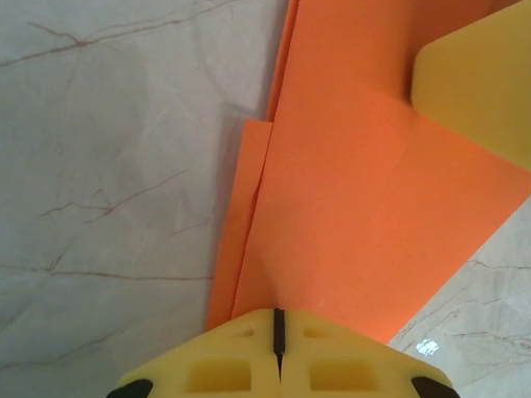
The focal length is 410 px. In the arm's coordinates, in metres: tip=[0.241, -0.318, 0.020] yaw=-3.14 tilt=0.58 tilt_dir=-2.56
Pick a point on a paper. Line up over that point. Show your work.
Paper: pixel (366, 188)
Where the gripper would land: (273, 327)
Gap right in the image ~ 0.024 m
Gap up in the image ~ 0.032 m
Image right, in the arm's axes = (cos(yaw), sin(yaw)) = (cos(-3.14), sin(-3.14)) = (-1.000, -0.002)
Image up, in the arm's axes = (-sin(yaw), cos(yaw)) = (0.002, -1.000)
Move = gap right * image right + gap up * image up = 0.024 * (-1.000, -0.002) + 0.032 * (0.002, -1.000) = (-0.024, -0.032) m
Target = tip + move = (0.241, -0.318) + (-0.024, -0.032) = (0.217, -0.350) m
Distance to move = sqrt((-0.024)**2 + (-0.032)**2) = 0.040 m
Lined up before moving (within 0.02 m)? 0.040 >= 0.02, so no
